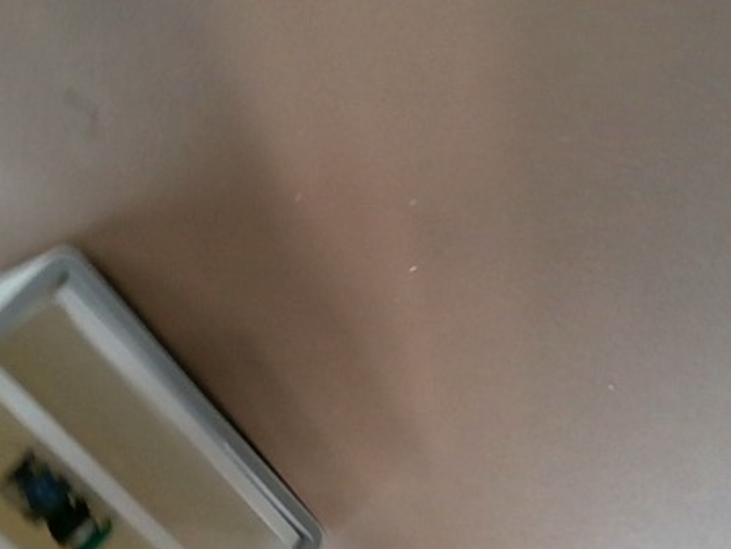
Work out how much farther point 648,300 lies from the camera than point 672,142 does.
4.2 centimeters
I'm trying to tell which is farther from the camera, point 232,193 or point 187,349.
Point 187,349
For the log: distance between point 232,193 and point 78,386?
19.8 centimeters
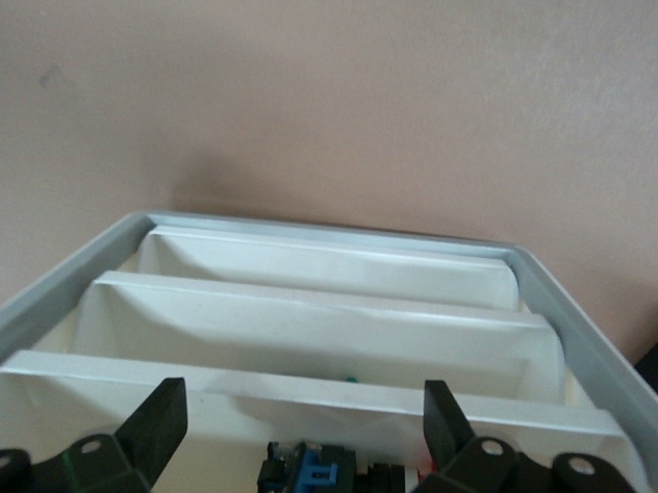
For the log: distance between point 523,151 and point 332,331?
17.0 centimeters
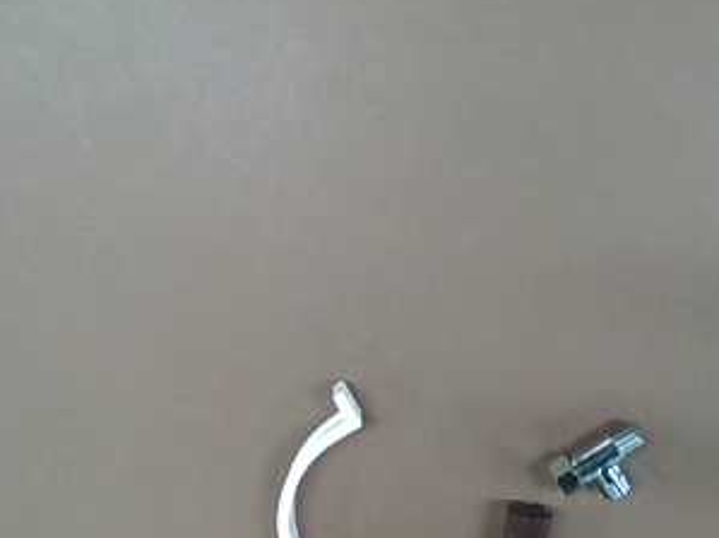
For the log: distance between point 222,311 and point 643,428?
27.6 centimeters
